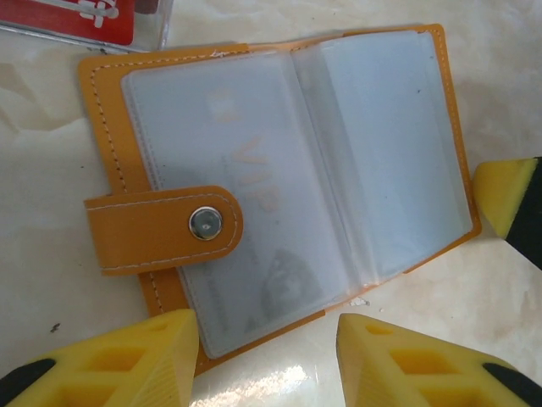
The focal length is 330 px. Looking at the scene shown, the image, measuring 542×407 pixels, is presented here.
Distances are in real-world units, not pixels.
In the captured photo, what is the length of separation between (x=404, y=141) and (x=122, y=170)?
0.110 m

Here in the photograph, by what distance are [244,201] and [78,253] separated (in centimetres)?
5.3

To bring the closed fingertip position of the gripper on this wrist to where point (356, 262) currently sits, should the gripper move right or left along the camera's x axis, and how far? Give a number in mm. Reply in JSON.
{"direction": "right", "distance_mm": 34}

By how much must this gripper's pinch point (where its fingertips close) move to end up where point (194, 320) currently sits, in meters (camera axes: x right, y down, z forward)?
(-0.020, -0.004, -0.004)

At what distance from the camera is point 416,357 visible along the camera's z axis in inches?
2.80

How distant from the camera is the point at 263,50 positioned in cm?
12.8

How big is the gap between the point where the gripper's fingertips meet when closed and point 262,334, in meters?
0.020

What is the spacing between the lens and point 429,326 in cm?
15.1

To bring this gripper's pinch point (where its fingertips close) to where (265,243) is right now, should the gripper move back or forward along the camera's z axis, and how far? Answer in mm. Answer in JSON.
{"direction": "forward", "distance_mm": 20}

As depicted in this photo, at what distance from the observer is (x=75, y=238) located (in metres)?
0.099

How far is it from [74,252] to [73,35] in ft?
0.218

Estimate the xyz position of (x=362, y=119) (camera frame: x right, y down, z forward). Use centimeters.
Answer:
(3.8, -3.4, 13.2)

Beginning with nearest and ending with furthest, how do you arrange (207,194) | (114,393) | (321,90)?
1. (114,393)
2. (207,194)
3. (321,90)

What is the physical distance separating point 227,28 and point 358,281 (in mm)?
107

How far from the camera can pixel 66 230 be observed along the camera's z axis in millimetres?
98

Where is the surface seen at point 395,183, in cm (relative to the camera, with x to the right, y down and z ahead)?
(5.3, -0.9, 13.6)

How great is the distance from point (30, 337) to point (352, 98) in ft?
0.438

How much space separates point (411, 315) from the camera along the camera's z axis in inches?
5.79

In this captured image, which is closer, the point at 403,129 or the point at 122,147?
the point at 122,147

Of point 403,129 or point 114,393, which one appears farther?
point 403,129

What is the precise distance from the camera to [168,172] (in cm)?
10.5

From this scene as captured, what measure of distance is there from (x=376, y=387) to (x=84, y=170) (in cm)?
9.7

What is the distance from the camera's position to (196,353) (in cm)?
9.3

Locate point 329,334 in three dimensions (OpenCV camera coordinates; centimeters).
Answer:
(2.5, 5.0, 13.0)

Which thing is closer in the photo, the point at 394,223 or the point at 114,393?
the point at 114,393

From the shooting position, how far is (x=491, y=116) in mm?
181

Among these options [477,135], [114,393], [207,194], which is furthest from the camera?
[477,135]
